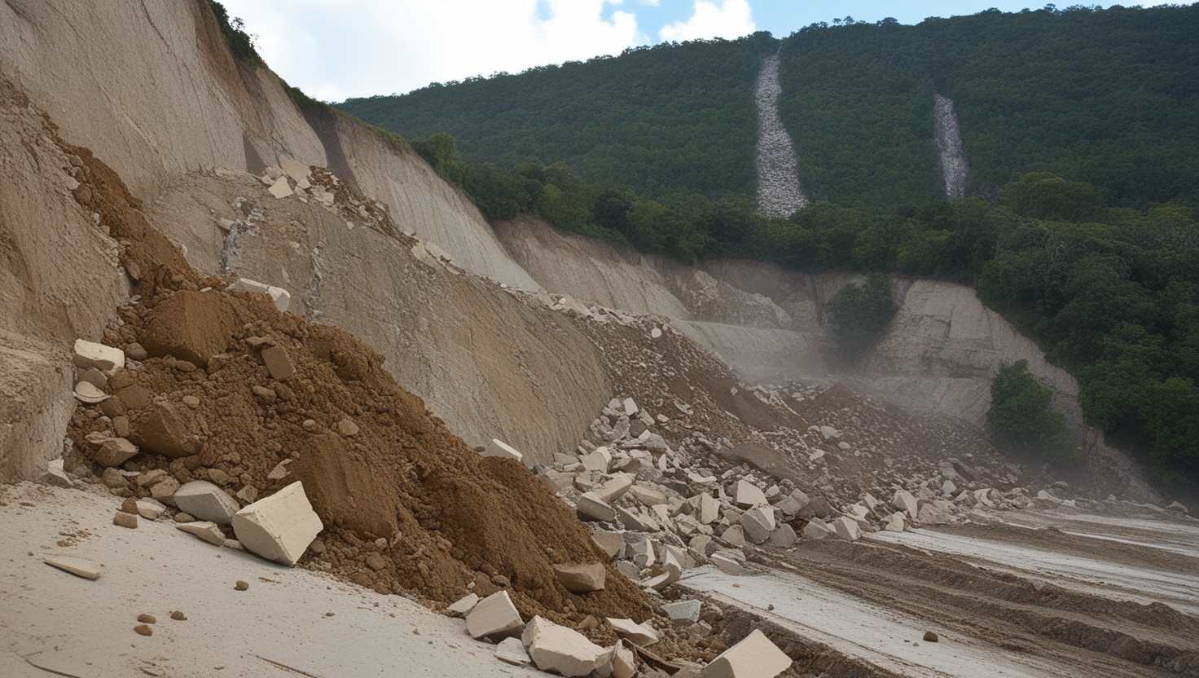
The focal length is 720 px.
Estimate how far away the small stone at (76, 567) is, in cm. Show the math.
Opposite edges: (44, 557), (100, 574)
Actual size ≈ 33.9 cm
Size in the image = √((100 - 44)² + (574 - 557)²) = 59 px
Distance from the camera = focal length · actual size / size in the image = 720 · 33.9 / 59 = 413.7 cm
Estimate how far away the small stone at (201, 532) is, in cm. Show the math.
Opposite edges: (177, 524), (224, 544)
Actual size ≈ 37.9 cm
Size in the image = √((224 - 177)² + (544 - 524)²) = 51 px
Distance from the camera = focal length · actual size / size in the image = 720 · 37.9 / 51 = 535.1 cm
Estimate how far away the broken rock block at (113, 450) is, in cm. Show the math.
Opposite edges: (98, 462), (130, 442)
Actual size ≈ 29.5 cm
Size in the image = √((130 - 98)² + (462 - 442)²) = 38 px
Distance from the camera = focal length · actual size / size in the image = 720 · 29.5 / 38 = 558.9 cm
